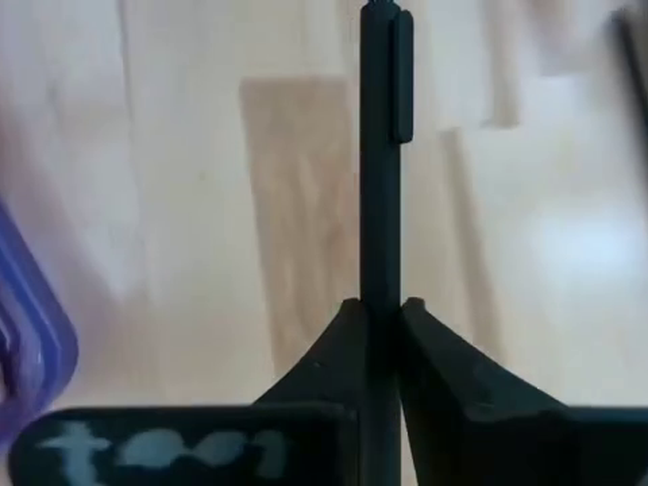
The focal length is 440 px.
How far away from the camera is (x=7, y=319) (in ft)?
0.510

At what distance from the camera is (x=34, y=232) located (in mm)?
164

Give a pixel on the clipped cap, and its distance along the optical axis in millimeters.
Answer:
(400, 81), 91 millimeters

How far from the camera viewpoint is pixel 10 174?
164 millimetres

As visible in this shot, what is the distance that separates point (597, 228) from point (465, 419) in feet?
0.669

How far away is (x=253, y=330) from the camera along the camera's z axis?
0.178 m

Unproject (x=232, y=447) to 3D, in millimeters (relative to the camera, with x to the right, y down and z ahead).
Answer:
(-7, 17, 36)

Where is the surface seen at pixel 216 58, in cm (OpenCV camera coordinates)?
(-4.5, -7.7, 18.5)

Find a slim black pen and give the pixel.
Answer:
(378, 176)

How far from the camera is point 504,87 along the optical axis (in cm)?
21.5

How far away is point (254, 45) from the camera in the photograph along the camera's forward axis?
18.9 centimetres

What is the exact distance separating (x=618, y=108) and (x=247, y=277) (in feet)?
0.715

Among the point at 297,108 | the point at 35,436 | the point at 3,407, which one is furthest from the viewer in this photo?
the point at 297,108

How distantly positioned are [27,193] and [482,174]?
0.626ft

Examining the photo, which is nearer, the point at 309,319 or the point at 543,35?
the point at 309,319

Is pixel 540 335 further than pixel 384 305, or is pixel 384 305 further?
pixel 540 335

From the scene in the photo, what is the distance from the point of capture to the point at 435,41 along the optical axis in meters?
0.209

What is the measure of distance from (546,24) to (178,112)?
0.192 meters

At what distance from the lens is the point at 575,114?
0.224m
